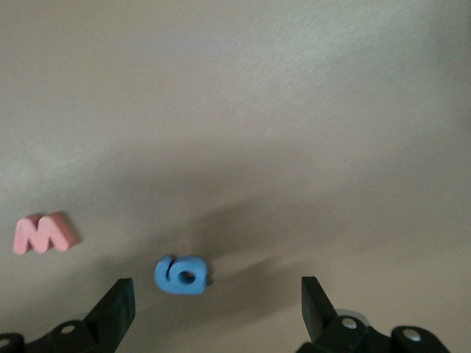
The longest visible dimension of the pink zigzag letter at column 40, row 233 is 3.4 centimeters.
